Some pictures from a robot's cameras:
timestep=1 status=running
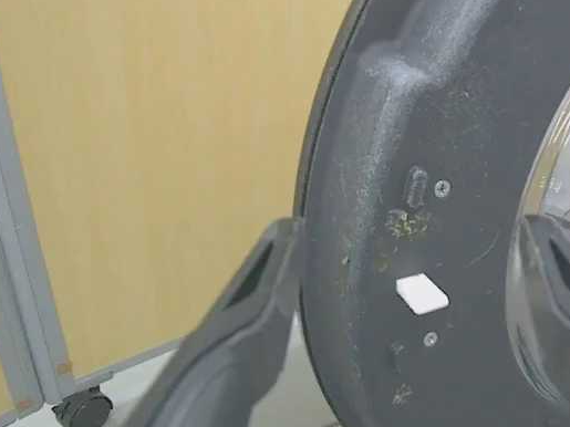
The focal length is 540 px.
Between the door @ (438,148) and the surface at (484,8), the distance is 0.054 m.
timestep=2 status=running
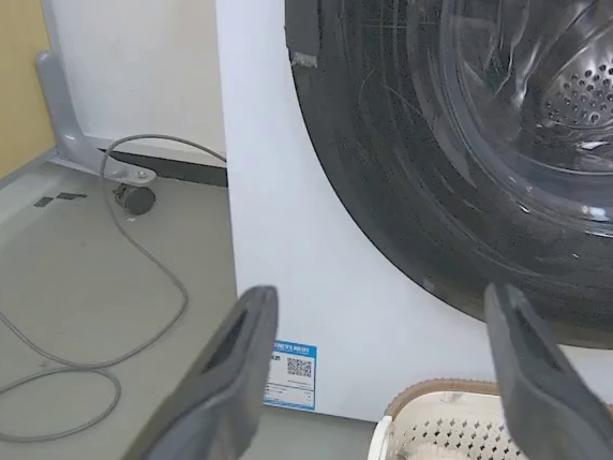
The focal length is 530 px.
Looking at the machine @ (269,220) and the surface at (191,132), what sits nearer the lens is the machine @ (269,220).
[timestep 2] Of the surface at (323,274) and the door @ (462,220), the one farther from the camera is the surface at (323,274).
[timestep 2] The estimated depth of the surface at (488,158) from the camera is 0.412 m.
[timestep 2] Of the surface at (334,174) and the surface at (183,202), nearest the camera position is the surface at (334,174).
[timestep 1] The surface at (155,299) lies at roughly 0.803 m from the camera.
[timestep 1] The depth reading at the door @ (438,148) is 0.199 m.
